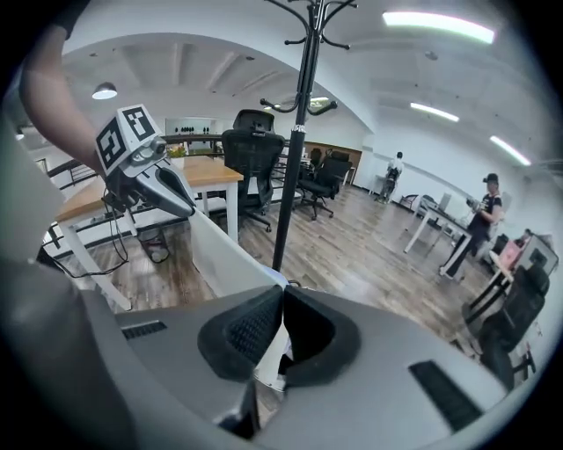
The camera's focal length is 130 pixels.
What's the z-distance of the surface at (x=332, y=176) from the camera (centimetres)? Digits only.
203
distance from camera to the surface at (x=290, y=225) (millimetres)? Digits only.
1723
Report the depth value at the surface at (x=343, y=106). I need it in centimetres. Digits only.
225
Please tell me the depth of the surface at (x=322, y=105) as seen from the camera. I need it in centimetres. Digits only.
375
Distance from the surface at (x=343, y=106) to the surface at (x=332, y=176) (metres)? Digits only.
1.93
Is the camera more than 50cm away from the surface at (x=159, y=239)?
Yes.
